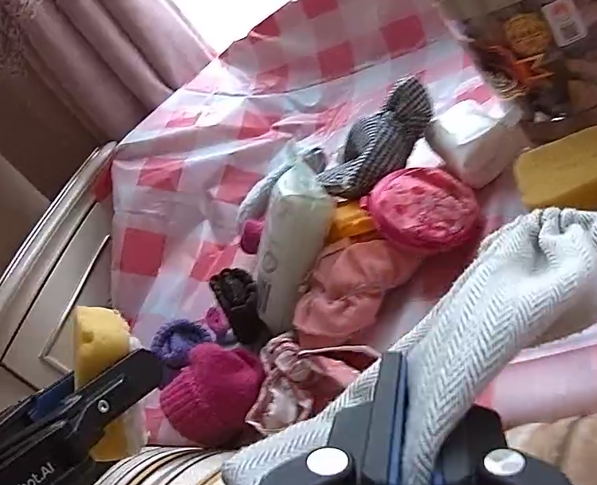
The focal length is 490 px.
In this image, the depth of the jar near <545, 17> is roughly 246 millimetres.
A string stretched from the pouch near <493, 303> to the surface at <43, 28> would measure 765 millimetres.
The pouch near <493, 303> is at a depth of 96 millimetres.
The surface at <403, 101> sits 376 millimetres from the camera.
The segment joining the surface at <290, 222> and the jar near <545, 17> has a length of 216 millimetres.
